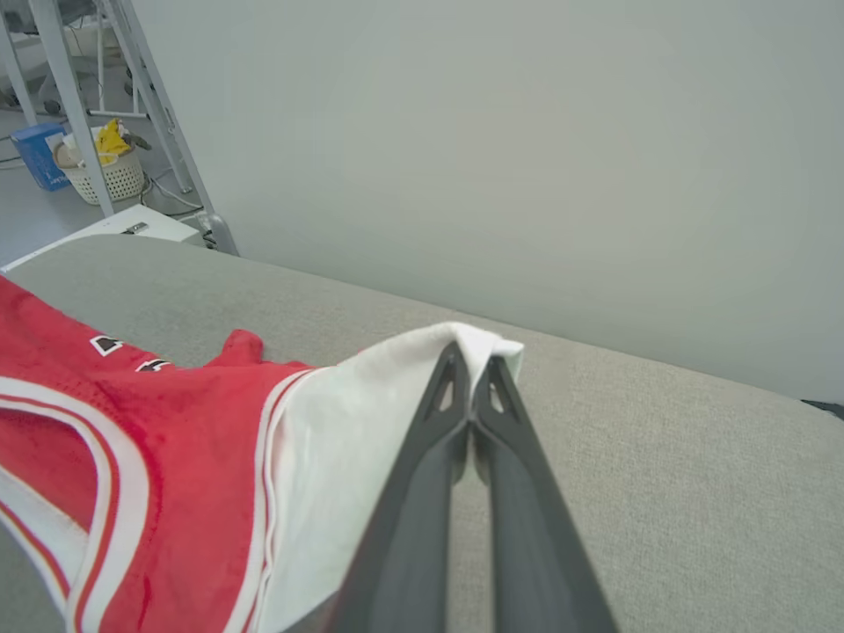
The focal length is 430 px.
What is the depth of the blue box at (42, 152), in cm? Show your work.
Actual size ~ 22.0 cm
Edge pixels: (35, 125), (53, 190)
Size in pixels = sqrt((53 - 35)**2 + (190 - 125)**2) = 67 px
Distance from the camera = focal length * actual size / size in pixels = 430 * 22.0 / 67 = 141.2 cm
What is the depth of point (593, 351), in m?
0.484
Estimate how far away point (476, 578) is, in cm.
28.8
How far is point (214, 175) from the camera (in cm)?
82.5
